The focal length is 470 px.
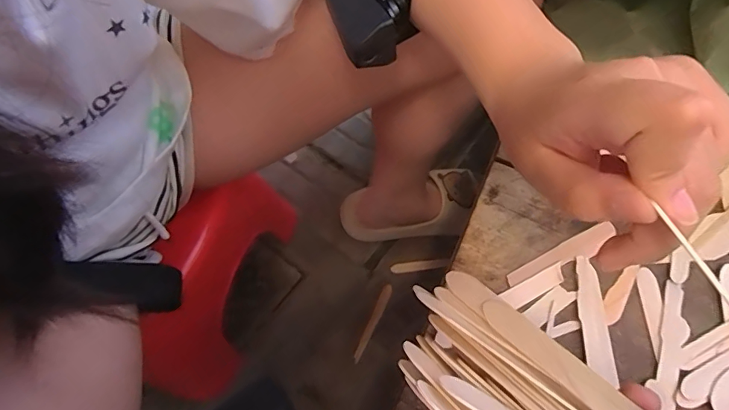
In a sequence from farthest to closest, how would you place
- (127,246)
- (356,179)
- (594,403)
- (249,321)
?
(356,179) > (249,321) > (127,246) > (594,403)

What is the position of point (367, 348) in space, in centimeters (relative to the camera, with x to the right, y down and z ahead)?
(0.4, 21.4, 69.5)

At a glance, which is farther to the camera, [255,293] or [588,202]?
[255,293]

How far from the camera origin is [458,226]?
28.41 inches

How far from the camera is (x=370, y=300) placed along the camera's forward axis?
728mm

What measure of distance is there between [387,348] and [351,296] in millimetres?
95

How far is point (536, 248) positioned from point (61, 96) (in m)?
0.307

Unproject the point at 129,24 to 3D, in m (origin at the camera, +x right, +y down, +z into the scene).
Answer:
(-0.125, -0.096, 0.248)

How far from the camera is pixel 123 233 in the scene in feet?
1.202

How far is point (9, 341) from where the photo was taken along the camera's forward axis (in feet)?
0.868

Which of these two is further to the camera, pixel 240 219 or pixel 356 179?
pixel 356 179

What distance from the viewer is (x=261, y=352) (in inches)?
27.04

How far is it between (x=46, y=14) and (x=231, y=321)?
1.856 ft

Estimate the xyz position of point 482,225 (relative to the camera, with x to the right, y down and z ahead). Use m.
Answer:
(0.087, 0.015, 0.343)

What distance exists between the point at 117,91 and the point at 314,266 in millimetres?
505

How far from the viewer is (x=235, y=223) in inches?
22.21

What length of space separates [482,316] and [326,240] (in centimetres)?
56.9

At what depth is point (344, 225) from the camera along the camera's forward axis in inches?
29.51

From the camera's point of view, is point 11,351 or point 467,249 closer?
point 11,351

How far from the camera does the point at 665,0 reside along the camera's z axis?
342 mm

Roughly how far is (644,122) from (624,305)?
0.232 meters

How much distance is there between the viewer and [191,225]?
508 mm

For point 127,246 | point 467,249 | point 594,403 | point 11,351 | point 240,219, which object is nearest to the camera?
point 594,403
